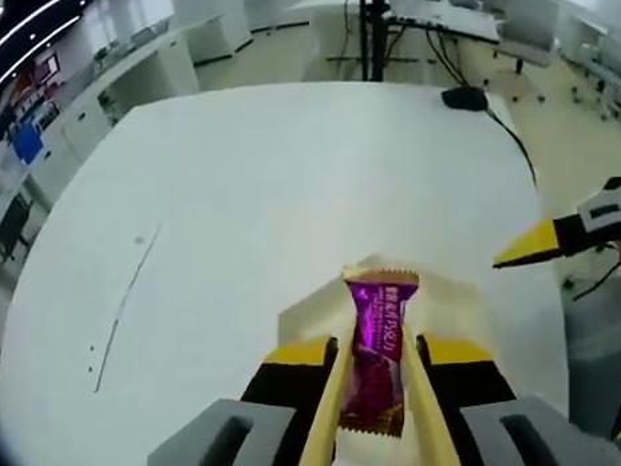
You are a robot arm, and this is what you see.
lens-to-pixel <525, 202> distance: 0.3 meters
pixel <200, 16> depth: 2.8 meters
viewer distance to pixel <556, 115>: 1.5 meters
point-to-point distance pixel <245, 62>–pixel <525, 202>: 3.6 meters
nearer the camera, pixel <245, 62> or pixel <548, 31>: Pixel <548, 31>
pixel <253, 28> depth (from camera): 3.8 meters
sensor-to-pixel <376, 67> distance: 0.7 meters
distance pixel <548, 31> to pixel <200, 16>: 4.1 meters
